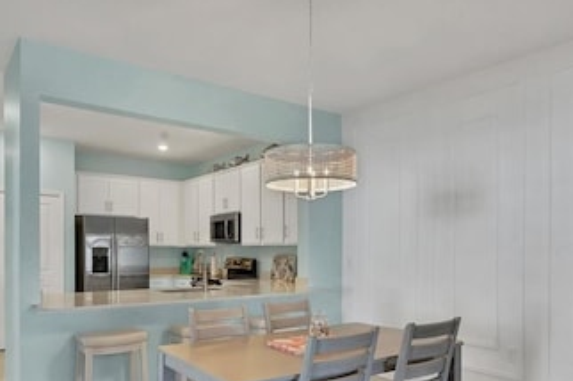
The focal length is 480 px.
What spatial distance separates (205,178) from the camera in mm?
6744

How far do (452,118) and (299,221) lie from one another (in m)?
1.76

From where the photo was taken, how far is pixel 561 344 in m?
3.16

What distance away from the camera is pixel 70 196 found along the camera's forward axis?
614 cm

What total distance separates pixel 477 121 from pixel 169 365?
3.00 m

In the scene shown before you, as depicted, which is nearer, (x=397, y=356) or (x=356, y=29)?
(x=397, y=356)

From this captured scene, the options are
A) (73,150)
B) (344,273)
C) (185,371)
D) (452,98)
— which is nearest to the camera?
(185,371)

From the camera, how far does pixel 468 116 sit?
13.0 ft

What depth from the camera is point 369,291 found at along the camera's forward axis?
4.60m

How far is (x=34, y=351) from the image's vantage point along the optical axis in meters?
3.23

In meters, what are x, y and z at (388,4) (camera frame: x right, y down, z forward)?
(0.60, -1.05, 2.92)

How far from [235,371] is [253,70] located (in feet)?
8.45

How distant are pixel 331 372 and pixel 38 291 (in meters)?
2.36

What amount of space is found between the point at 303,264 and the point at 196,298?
1253 mm

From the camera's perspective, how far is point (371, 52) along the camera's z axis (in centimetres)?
360

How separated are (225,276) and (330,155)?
437 centimetres

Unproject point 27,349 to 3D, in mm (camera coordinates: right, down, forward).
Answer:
(-1775, 1108, 3202)

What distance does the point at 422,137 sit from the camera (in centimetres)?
432

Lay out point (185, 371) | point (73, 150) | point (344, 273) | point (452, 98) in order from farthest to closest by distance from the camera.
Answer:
point (73, 150) → point (344, 273) → point (452, 98) → point (185, 371)

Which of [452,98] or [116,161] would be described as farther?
[116,161]

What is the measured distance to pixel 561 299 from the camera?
10.5 ft

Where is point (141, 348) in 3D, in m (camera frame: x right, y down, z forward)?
(-1.06, 1.17, 3.39)

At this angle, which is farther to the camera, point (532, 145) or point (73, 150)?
point (73, 150)
